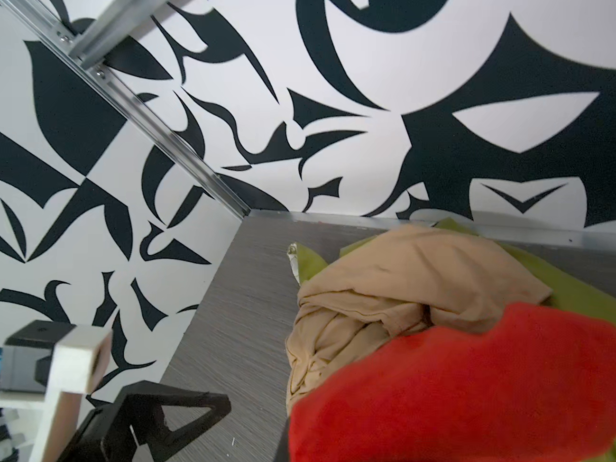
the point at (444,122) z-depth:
0.360 m
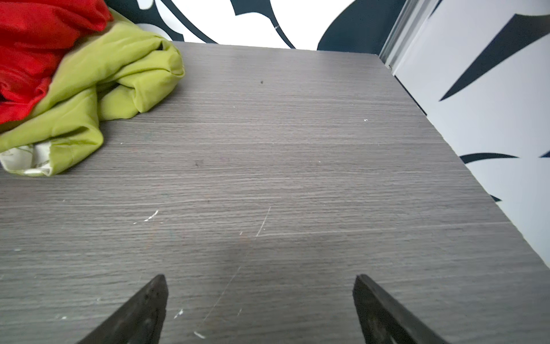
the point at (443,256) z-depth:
0.160 m
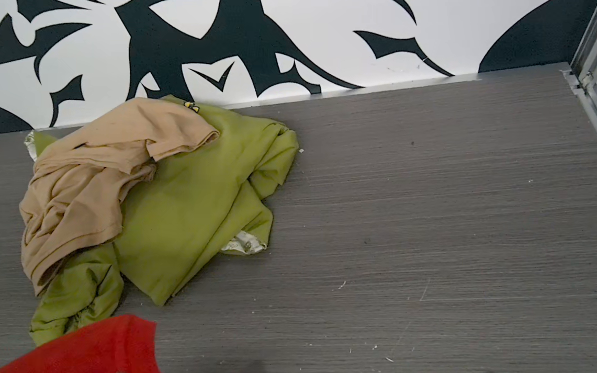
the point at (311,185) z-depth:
0.500 m
